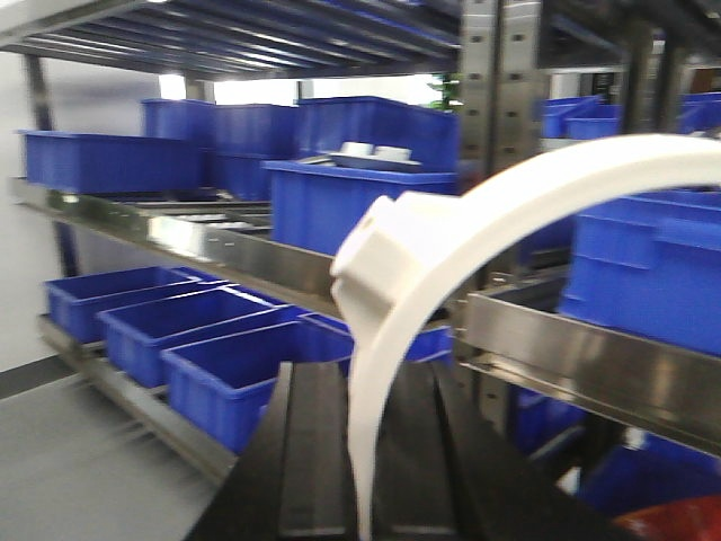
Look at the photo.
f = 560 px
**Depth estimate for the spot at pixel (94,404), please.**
222 centimetres

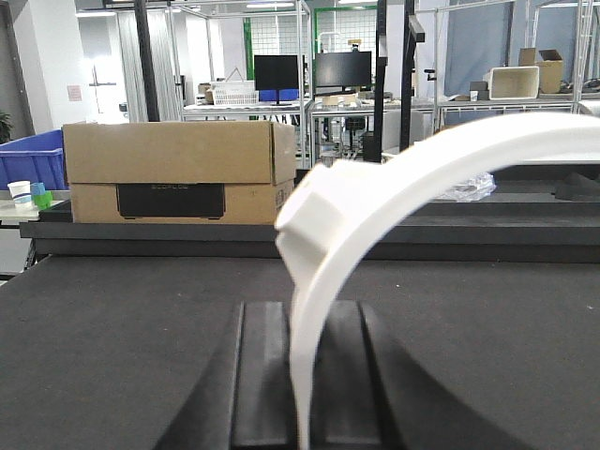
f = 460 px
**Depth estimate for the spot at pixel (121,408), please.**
58 centimetres

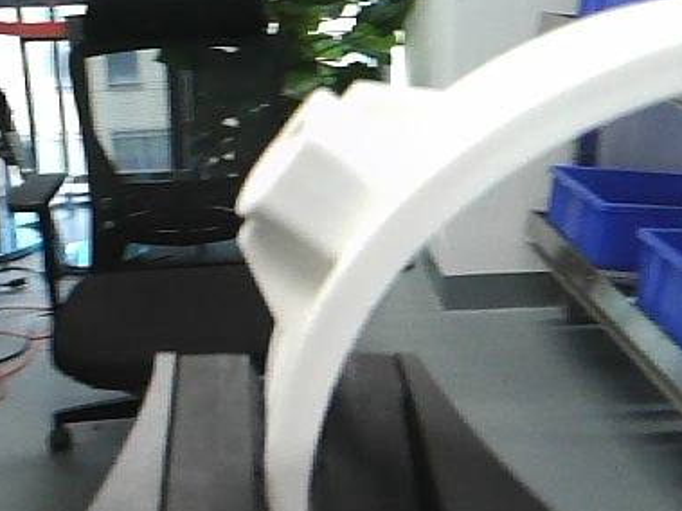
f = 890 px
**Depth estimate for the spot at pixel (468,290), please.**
258 centimetres

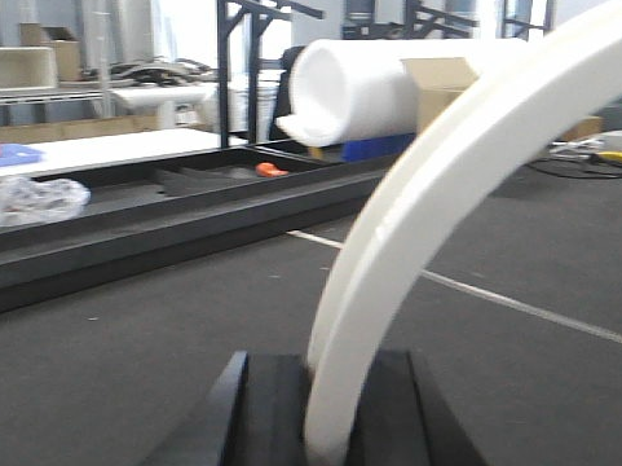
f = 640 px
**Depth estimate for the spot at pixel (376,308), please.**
9 centimetres

